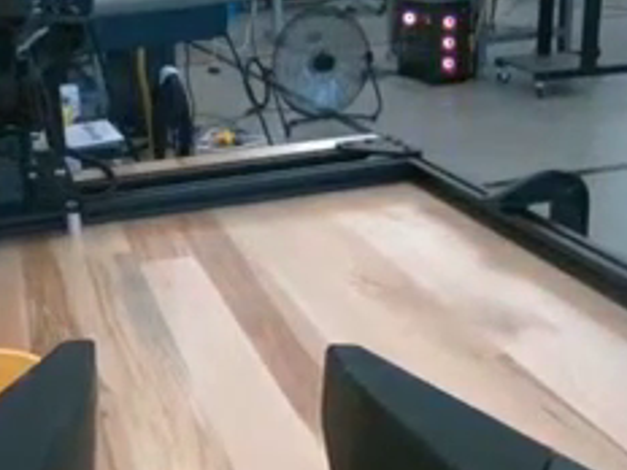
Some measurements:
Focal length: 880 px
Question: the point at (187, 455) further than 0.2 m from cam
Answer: Yes.

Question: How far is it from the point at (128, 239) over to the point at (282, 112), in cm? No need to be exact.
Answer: 355

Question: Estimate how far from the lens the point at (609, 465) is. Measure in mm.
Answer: 427

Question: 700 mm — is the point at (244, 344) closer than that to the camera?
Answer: Yes.

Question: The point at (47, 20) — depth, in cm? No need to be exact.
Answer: 57

